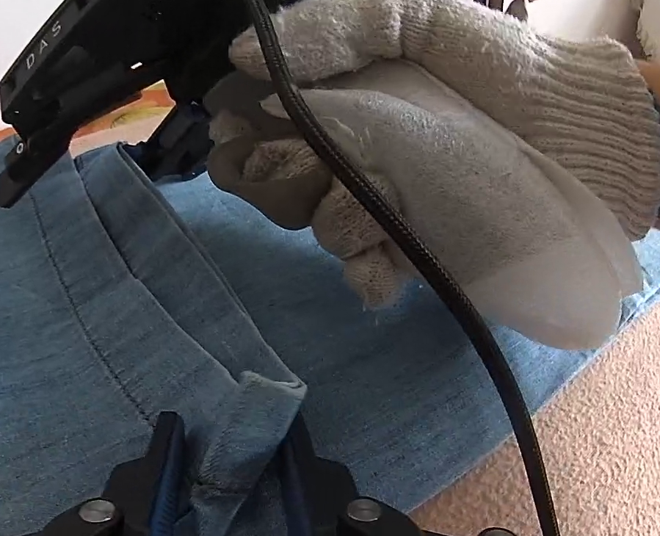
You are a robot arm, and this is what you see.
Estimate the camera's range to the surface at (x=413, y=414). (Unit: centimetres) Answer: Approximately 12.9 centimetres.
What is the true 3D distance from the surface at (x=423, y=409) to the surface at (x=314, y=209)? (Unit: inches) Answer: I get 2.6 inches.
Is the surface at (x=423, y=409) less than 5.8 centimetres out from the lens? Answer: Nope
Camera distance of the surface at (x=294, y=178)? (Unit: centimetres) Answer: That's 12.6 centimetres.
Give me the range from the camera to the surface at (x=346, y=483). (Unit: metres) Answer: 0.084 metres.
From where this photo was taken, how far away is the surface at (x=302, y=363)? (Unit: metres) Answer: It's about 0.137 metres away.
